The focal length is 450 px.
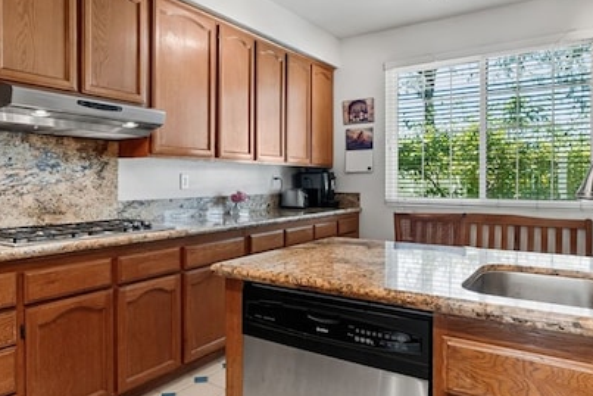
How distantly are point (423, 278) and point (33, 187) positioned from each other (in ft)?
6.93

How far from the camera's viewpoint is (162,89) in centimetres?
272

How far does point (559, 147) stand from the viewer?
3555 mm

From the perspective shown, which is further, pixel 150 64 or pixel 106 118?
pixel 150 64

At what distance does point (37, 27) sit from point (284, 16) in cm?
210

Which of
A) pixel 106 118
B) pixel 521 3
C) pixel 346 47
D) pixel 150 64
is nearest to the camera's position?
pixel 106 118

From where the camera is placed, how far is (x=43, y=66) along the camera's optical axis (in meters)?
2.10

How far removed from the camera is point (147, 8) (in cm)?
261

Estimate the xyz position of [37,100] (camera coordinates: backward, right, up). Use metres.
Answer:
(-1.90, -1.14, 0.43)

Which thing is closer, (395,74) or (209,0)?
(209,0)

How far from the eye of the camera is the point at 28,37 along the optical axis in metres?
2.04

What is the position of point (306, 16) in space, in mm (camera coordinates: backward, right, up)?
(-3895, 83, 1587)

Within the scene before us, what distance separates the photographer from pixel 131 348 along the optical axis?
2.28 metres

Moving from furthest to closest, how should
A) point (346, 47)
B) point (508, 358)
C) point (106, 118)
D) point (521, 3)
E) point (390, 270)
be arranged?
point (346, 47) → point (521, 3) → point (106, 118) → point (390, 270) → point (508, 358)

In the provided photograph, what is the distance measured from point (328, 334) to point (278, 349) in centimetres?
20

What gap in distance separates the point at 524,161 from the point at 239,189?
2345 mm

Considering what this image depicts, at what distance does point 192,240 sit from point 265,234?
719 mm

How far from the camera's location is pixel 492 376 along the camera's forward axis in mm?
1095

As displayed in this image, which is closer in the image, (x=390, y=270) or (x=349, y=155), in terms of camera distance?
(x=390, y=270)

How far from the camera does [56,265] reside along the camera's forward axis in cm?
192

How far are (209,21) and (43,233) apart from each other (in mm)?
1783

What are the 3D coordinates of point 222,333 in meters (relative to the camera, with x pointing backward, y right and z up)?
(-2.93, -0.49, -0.88)

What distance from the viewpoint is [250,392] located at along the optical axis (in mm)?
1481
